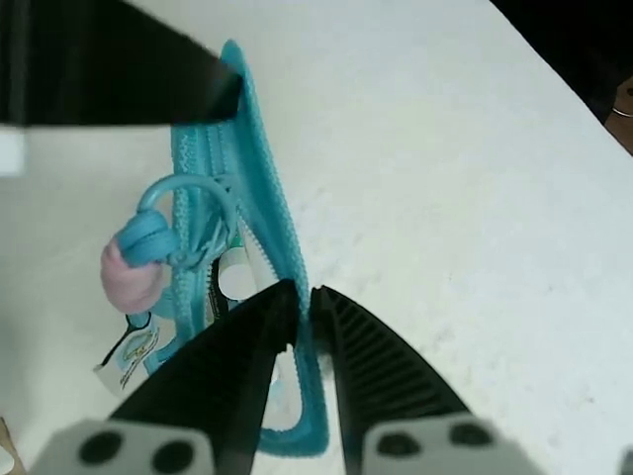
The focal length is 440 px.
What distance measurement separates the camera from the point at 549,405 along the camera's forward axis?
0.971ft

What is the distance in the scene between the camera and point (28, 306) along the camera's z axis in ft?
0.88

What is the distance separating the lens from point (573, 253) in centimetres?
30.9

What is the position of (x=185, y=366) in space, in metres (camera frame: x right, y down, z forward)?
(-0.032, 0.029, 0.101)

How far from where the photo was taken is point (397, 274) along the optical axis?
29.4cm

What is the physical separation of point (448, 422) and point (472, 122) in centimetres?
26.8

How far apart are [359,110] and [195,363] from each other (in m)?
0.24

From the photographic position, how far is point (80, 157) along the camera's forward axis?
281mm

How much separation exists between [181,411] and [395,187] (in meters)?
0.23

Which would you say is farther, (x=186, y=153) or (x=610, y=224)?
(x=610, y=224)

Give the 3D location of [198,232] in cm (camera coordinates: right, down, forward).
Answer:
(-4.5, -0.2, 15.5)

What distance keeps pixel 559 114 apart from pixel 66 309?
0.35m

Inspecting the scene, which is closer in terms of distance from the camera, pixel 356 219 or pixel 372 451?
pixel 372 451

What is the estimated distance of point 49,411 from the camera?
26.3cm

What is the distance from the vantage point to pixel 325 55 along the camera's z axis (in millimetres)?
305

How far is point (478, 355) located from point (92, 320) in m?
0.24

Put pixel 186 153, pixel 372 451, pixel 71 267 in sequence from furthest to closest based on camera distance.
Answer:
1. pixel 71 267
2. pixel 186 153
3. pixel 372 451

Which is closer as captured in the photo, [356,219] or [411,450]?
[411,450]

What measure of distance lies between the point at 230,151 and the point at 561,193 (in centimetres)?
24.9

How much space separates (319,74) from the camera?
0.30m

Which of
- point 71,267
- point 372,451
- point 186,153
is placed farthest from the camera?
point 71,267

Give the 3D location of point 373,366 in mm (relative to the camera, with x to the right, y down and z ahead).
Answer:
(11, 29, 101)

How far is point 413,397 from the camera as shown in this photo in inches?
3.58
